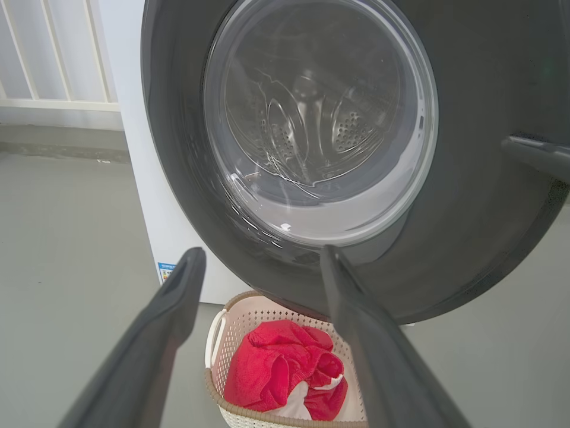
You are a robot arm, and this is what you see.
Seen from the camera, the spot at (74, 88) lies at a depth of 124 cm.
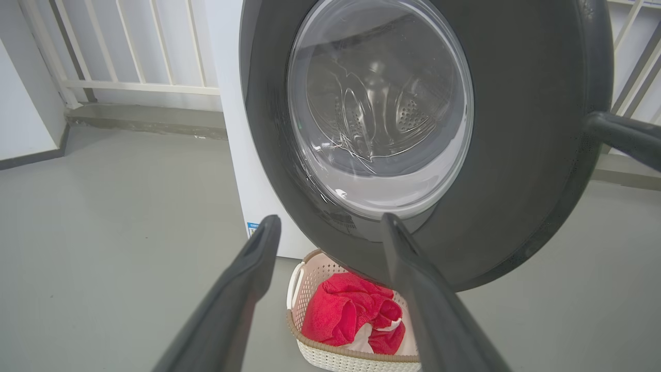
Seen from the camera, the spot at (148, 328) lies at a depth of 54 cm.
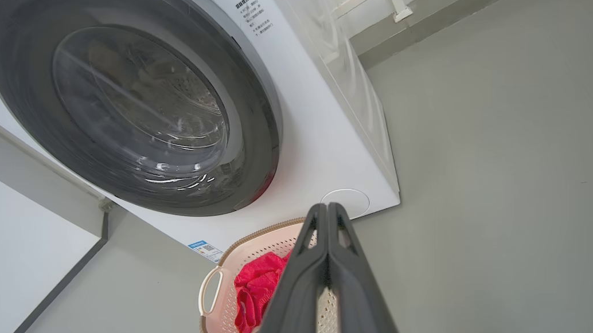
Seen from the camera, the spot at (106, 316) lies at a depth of 111 cm.
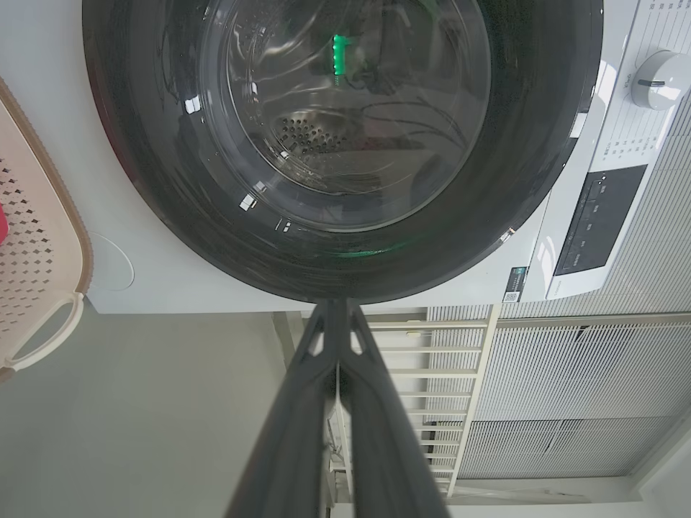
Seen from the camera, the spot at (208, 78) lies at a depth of 37 cm.
